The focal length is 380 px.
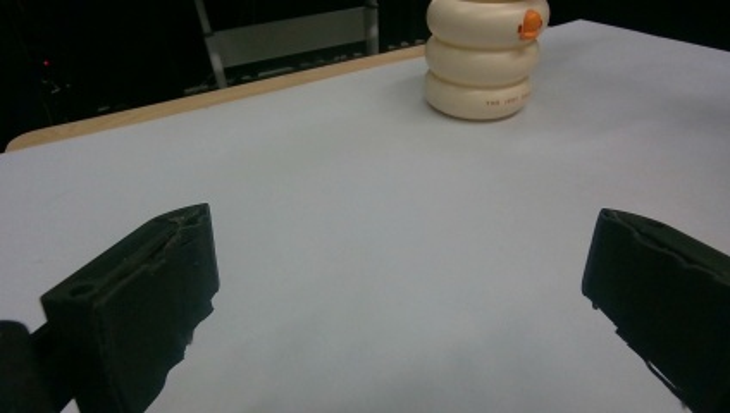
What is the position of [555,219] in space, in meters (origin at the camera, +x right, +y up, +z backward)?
(0.124, -0.008, -0.244)

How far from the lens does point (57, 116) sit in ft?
4.107

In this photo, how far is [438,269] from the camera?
0.706 feet

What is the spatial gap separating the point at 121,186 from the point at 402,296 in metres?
0.237

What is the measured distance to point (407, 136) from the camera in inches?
13.15

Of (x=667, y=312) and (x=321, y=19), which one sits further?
(x=321, y=19)

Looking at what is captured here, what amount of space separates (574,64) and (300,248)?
1.382 feet

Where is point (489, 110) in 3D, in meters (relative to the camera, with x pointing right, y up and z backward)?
(0.113, 0.087, -0.337)

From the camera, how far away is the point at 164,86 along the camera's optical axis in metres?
1.595

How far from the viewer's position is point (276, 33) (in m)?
1.644

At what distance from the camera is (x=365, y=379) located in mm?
168

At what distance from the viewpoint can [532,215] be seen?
0.812ft

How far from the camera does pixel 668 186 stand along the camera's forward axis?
266mm

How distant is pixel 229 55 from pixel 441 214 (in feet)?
5.404

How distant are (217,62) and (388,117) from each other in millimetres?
1471

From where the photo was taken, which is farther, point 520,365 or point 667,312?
point 520,365

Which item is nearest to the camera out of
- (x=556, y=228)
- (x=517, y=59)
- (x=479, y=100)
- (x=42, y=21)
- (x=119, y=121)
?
(x=556, y=228)

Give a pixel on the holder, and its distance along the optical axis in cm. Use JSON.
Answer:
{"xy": [481, 59], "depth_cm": 31.2}
